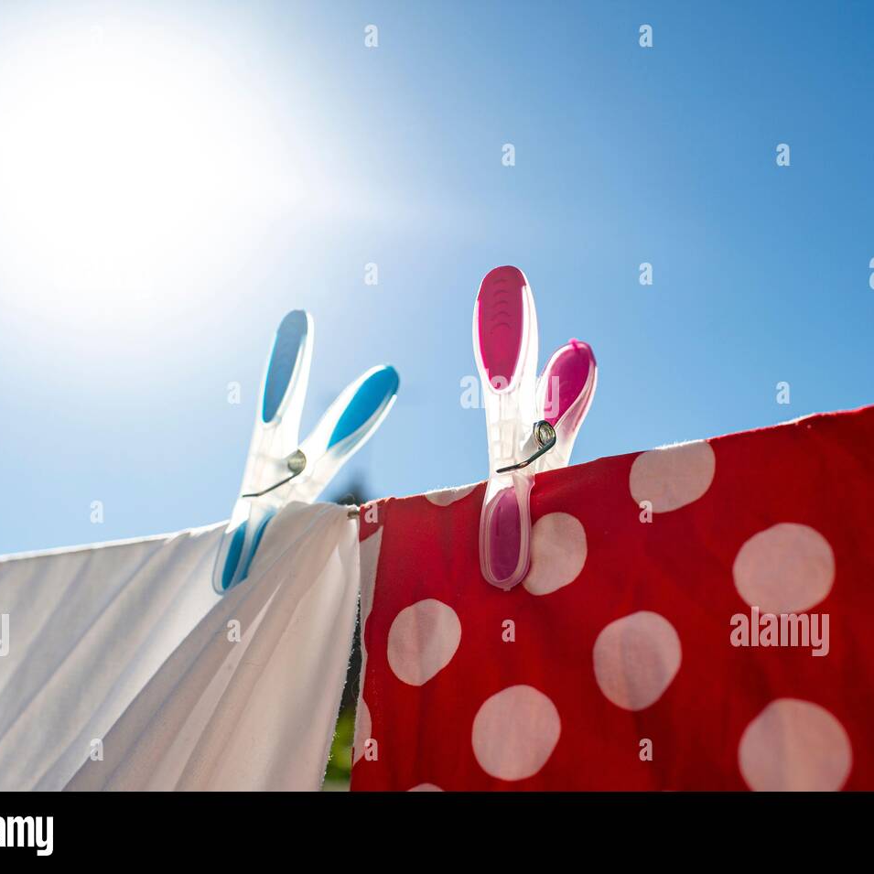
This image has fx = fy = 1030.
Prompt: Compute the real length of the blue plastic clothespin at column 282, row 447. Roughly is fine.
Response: I'd guess 8 cm.

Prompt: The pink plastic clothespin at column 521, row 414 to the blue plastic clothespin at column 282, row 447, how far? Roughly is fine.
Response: About 7 cm.

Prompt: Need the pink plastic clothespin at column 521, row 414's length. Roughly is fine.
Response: It's 7 cm long.

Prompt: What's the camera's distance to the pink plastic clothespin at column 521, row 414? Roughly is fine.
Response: Its depth is about 24 cm.

